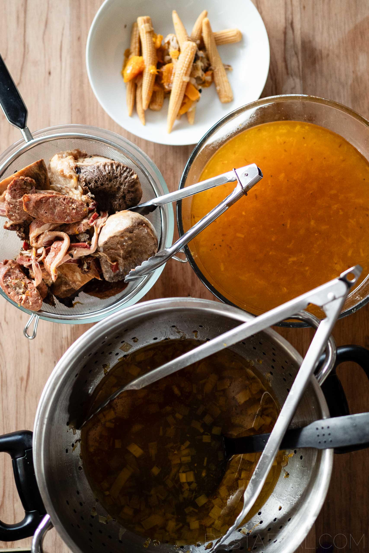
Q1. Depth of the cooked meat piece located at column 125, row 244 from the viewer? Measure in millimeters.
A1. It's roughly 523 mm from the lens.

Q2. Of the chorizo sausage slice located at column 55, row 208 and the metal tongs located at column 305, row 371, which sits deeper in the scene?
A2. The chorizo sausage slice, it's more distant.

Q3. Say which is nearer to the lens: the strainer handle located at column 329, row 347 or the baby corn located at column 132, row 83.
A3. Pretty sure it's the strainer handle.

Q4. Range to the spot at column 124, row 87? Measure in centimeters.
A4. The depth is 60.0 cm.

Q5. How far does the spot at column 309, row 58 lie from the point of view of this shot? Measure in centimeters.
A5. 61.7 cm, roughly.

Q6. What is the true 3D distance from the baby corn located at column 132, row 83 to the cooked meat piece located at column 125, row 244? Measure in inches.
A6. Roughly 7.8 in in a straight line.

